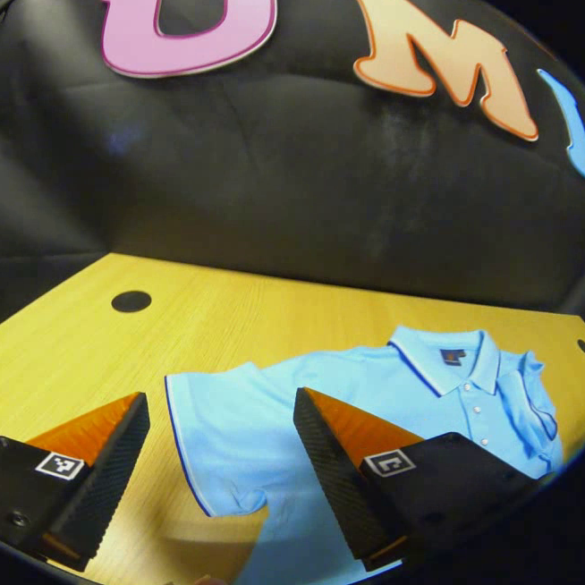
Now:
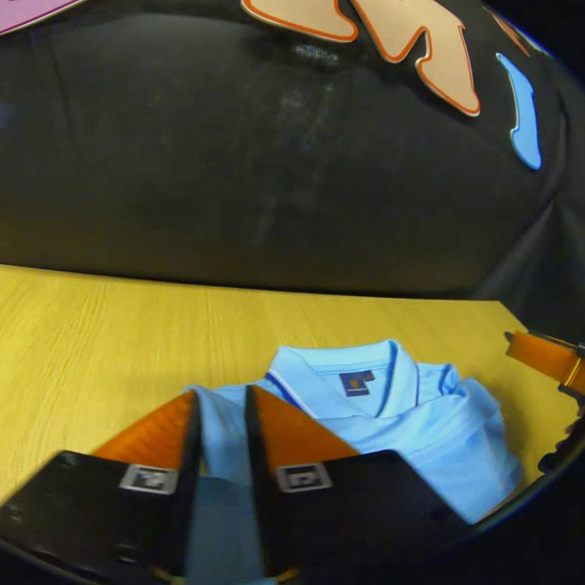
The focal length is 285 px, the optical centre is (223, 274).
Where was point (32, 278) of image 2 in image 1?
[202, 275]
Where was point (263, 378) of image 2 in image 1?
[386, 346]
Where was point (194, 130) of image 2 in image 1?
[336, 168]
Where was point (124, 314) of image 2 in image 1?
[283, 302]
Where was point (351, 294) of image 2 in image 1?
[451, 300]
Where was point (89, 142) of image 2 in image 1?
[261, 173]
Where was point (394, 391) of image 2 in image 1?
[479, 366]
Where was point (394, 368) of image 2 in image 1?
[481, 349]
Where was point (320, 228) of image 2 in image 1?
[426, 242]
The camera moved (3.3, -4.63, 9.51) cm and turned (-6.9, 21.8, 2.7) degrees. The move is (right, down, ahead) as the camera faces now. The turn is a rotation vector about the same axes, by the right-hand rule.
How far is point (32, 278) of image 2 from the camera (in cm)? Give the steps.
Same point in image 1: (202, 275)
Lens distortion: too large to triangulate
Depth by eye ≈ 26.8 cm
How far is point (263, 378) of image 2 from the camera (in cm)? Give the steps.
Same point in image 1: (386, 346)
Lens distortion: too large to triangulate
Depth by eye ≈ 21.6 cm
